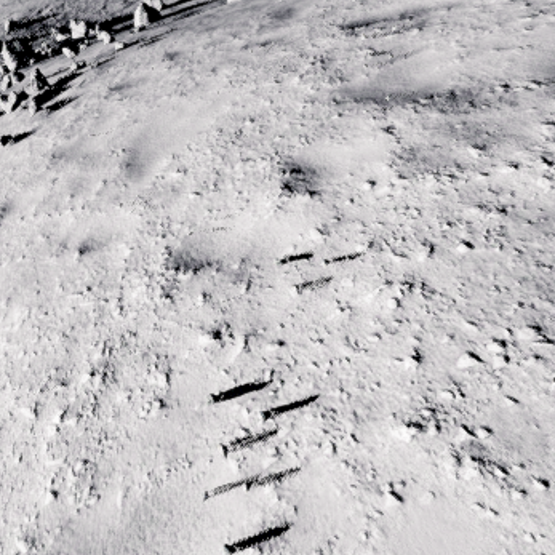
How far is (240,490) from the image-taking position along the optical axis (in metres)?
2.26

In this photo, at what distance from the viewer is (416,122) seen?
3951 mm

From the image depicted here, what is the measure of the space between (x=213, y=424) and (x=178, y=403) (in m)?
0.30

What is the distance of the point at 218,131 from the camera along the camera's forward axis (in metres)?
5.14

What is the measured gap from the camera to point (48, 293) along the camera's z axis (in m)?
4.28

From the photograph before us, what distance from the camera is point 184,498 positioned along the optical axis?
234 cm

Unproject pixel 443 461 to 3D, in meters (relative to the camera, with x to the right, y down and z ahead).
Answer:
(0.63, 0.71, 2.02)

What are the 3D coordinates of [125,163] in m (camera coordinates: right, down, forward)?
(-1.71, -1.26, 5.59)

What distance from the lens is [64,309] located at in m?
3.98

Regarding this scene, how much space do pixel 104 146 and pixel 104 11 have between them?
1743 inches

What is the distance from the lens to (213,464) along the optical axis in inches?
94.8

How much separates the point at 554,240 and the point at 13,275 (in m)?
4.48

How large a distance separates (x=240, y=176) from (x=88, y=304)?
1619 millimetres

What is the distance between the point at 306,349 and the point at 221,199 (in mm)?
1892

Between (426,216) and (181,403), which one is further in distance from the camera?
(426,216)

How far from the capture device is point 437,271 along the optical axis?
2755 mm

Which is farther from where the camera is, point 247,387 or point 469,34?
point 469,34

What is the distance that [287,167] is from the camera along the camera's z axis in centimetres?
412

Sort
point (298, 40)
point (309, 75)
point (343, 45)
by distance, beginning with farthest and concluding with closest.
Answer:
1. point (298, 40)
2. point (343, 45)
3. point (309, 75)

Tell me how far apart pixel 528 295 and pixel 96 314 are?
9.27 ft

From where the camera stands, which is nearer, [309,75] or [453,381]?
[453,381]

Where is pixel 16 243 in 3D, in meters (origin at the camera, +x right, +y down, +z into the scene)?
(-2.82, -0.36, 5.29)

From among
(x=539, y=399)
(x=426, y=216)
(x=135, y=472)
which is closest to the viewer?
(x=539, y=399)
